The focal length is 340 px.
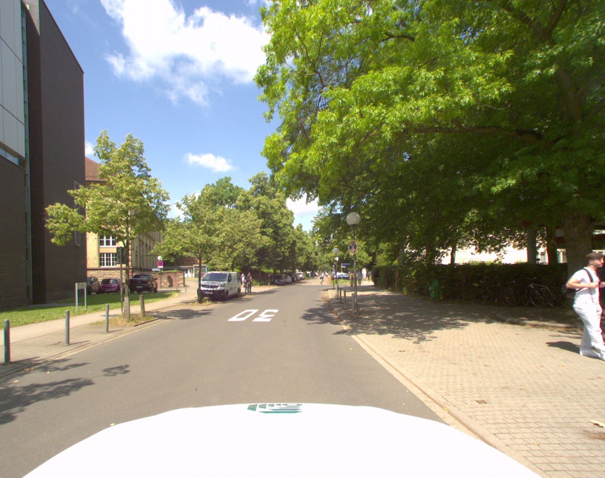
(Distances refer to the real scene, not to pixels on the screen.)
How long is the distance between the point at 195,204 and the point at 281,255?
33472mm

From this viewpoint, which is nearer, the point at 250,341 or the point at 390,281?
the point at 250,341

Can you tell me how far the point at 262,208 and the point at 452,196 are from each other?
33.3m

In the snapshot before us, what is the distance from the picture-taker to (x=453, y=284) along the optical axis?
17.6 metres

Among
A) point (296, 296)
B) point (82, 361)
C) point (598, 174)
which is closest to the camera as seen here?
point (82, 361)

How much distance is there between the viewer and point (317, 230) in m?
29.6

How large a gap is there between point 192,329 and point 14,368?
4.40 metres

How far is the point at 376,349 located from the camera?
6.78 metres

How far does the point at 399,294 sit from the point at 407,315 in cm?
951

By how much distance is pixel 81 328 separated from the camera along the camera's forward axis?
30.5 feet

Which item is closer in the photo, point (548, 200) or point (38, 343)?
point (38, 343)

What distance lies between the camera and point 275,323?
10.4 meters

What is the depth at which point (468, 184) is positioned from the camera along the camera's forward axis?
9656mm

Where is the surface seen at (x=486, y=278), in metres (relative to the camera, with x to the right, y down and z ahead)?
(7.43, 1.64, 14.53)

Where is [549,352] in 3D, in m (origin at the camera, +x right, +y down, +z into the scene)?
(4.33, 2.00, 6.24)

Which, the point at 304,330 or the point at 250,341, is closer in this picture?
the point at 250,341

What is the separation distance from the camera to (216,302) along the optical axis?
62.7 feet

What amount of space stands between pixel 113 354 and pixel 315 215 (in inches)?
961

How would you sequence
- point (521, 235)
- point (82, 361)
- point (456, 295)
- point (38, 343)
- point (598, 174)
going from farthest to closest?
point (521, 235) → point (456, 295) → point (598, 174) → point (38, 343) → point (82, 361)

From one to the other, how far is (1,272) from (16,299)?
1889mm

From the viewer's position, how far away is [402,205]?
11.4m

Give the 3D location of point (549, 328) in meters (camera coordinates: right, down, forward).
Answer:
(5.79, 2.14, 8.43)

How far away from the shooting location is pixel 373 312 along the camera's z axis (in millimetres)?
12518
